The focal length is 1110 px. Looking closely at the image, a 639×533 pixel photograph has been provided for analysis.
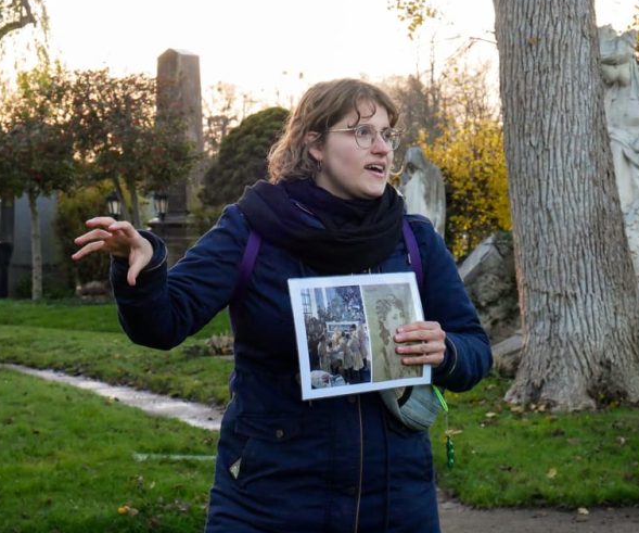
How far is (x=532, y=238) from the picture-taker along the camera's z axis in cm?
885

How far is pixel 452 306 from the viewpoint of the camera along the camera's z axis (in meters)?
2.94

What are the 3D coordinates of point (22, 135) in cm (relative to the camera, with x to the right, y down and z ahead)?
(-769, -339, 2859)

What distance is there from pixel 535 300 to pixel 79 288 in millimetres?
23369

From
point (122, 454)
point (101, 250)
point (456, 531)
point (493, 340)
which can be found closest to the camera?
point (101, 250)

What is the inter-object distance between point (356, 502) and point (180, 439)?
17.6 ft

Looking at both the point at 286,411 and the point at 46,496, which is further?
the point at 46,496

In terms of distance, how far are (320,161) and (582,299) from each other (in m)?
6.10

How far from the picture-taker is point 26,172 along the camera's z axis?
28.4 m

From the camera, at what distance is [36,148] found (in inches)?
1087

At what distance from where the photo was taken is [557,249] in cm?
872

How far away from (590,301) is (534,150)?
127cm

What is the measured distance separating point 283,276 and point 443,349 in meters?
0.44

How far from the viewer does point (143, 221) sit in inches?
1466

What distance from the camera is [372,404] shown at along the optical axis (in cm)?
274

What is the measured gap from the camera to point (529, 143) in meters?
8.72

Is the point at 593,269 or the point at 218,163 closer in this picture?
the point at 593,269

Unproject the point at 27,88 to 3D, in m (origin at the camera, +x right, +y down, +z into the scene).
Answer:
(-7.62, -4.65, 28.88)

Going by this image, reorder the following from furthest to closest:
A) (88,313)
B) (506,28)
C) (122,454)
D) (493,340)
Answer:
(88,313) → (493,340) → (506,28) → (122,454)

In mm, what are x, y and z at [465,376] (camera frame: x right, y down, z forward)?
(374, 280, 2820)

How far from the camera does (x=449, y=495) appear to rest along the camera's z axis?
6.69 metres

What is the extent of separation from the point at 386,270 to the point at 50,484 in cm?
398
